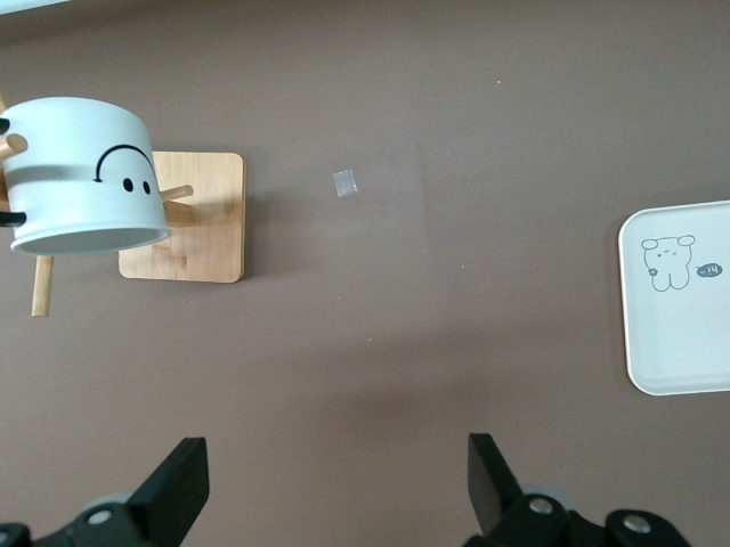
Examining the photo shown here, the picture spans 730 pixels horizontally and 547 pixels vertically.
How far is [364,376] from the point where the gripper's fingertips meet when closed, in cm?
39.5

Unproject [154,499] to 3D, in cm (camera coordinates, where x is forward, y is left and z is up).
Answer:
(11.4, 5.6, -5.8)

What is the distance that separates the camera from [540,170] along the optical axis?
0.519 m

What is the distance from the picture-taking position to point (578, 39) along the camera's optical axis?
19.88 inches

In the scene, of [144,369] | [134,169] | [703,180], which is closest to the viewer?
[134,169]

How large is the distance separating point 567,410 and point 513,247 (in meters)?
0.210

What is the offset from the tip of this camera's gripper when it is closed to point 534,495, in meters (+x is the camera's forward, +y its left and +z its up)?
(-0.055, -0.052, 0.008)

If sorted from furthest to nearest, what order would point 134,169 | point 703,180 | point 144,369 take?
1. point 144,369
2. point 703,180
3. point 134,169

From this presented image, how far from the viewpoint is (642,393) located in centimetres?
52.7

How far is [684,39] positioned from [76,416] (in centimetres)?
88.5

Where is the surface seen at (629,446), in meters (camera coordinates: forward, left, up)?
(0.532, -0.317, -0.204)

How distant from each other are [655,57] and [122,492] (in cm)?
86.1

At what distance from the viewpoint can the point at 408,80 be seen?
1.721 feet

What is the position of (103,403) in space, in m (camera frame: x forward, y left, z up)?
(0.588, 0.356, -0.169)

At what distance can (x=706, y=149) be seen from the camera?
1.646 ft

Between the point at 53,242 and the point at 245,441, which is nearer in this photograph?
the point at 53,242

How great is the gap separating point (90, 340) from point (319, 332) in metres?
0.310

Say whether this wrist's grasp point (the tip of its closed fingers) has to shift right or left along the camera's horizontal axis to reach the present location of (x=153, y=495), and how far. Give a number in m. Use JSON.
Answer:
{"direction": "left", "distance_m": 0.046}

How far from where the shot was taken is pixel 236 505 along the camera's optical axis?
0.581m

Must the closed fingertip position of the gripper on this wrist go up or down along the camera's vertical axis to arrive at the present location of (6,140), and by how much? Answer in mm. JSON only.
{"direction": "up", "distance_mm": 131}

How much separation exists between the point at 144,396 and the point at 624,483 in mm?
620

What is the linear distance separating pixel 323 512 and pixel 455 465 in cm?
18.3

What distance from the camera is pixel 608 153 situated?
0.511m

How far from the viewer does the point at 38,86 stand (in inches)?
22.22

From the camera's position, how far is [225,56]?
54.1 centimetres

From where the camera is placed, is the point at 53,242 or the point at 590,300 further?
the point at 590,300
